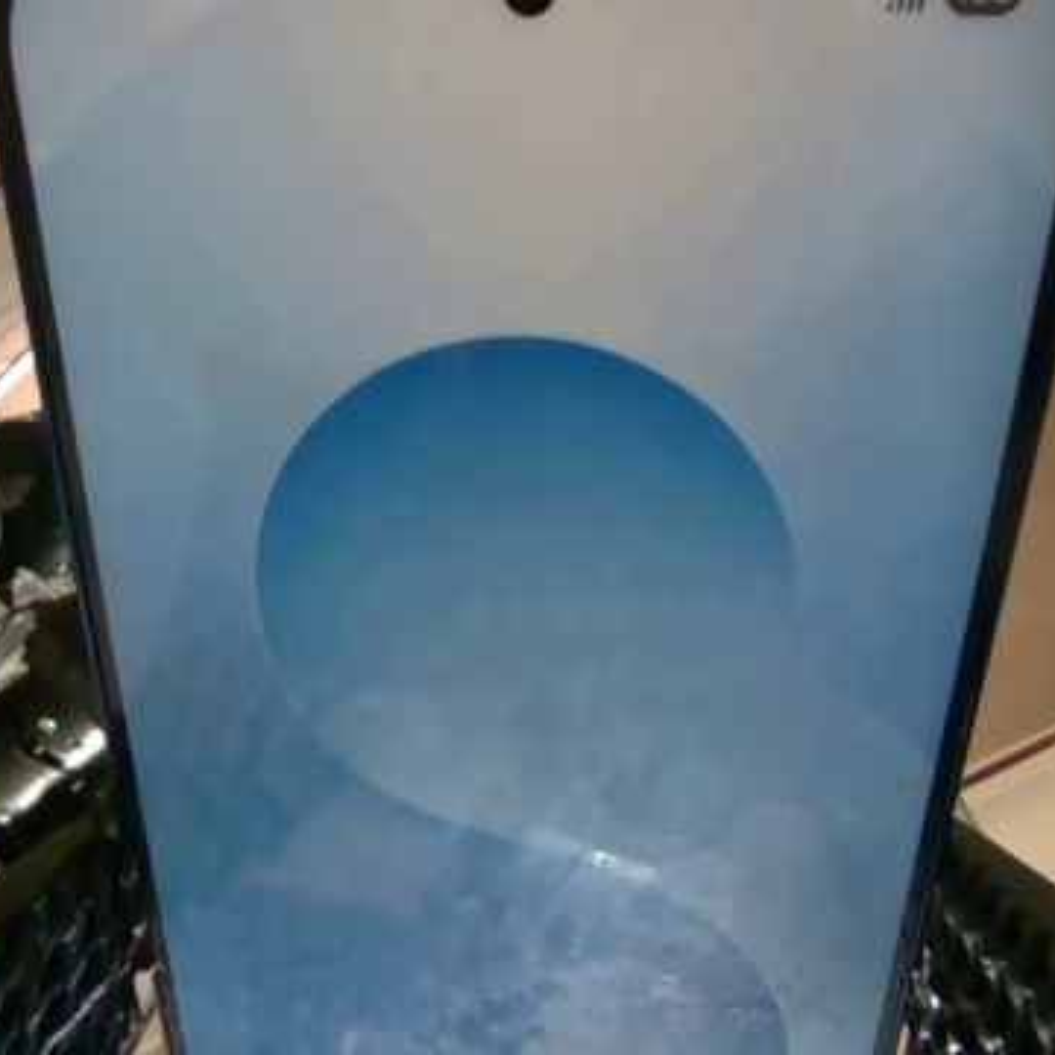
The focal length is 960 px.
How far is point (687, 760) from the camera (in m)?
0.08
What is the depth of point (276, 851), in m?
0.09
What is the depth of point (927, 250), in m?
0.07
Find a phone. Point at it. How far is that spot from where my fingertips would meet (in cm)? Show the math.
Where the fingertips would meet: pixel (519, 865), depth ≈ 9.5 cm
Phone: pixel (552, 294), depth ≈ 6.8 cm
Ahead = object depth - fingertip depth = 6.8 - 9.5 = -2.7 cm
Right of the fingertips ≈ 0.3 cm
Down from the fingertips ≈ -5.0 cm
Straight-line distance = sqrt(ahead^2 + right^2 + down^2) = sqrt((-2.7)^2 + 0.3^2 + (-5.0)^2) = 5.7 cm
